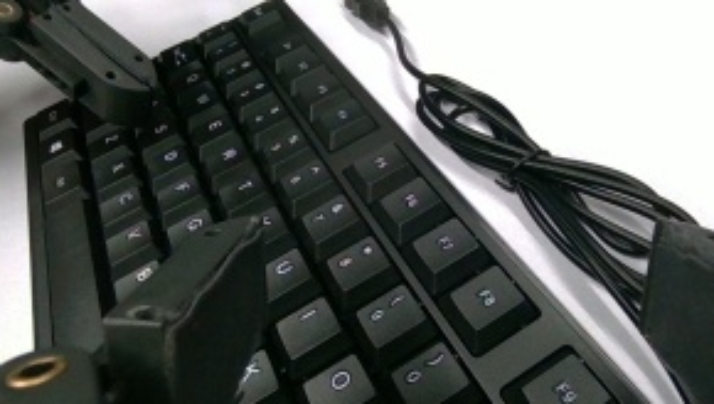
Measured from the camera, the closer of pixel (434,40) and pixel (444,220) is pixel (444,220).
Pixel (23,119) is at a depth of 0.275m.
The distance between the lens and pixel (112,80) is 0.184m.
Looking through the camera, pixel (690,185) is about 0.158m away.
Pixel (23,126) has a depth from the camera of 0.247m.
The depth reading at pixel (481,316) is 0.124m.
